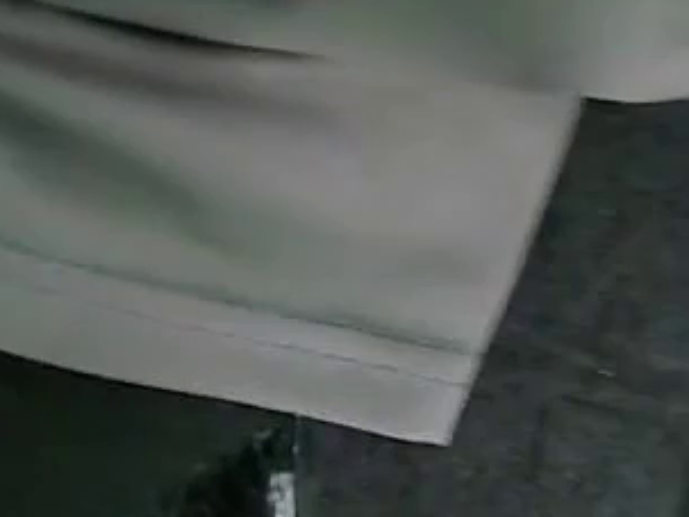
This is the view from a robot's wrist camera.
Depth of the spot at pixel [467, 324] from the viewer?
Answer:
8 inches.
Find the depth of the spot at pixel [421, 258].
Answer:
7 inches.
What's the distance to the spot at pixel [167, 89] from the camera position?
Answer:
7 inches.
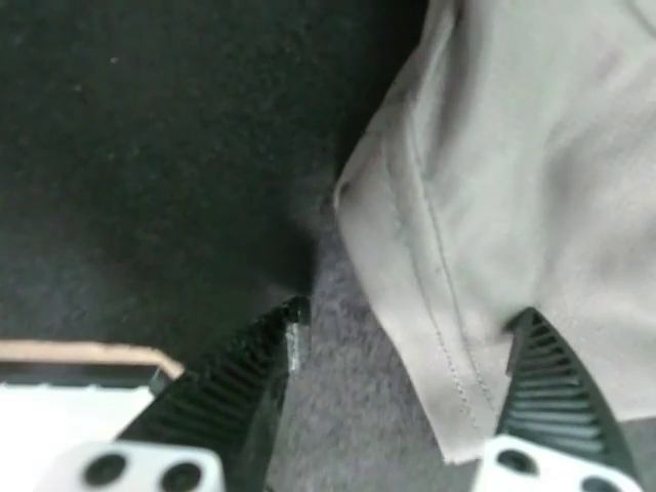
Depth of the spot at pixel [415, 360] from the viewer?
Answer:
5 inches.
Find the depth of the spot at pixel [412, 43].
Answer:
4 inches.
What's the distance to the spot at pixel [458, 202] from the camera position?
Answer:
5 inches.
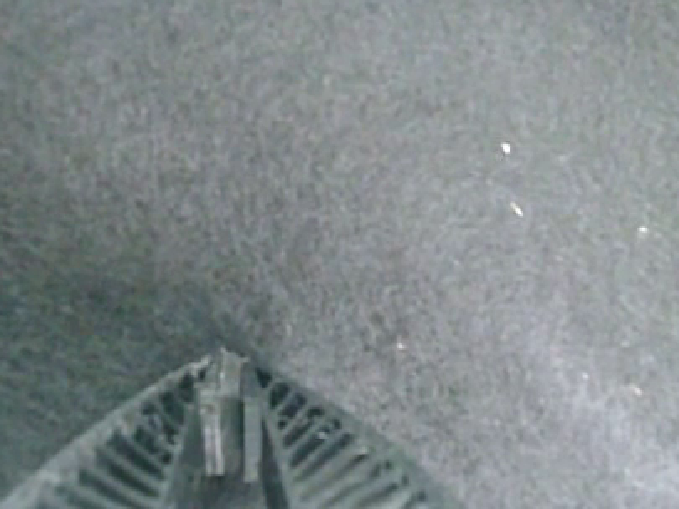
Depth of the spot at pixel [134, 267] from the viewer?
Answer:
5 inches.
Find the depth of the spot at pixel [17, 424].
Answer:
4 inches.
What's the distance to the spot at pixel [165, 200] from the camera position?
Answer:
5 inches.
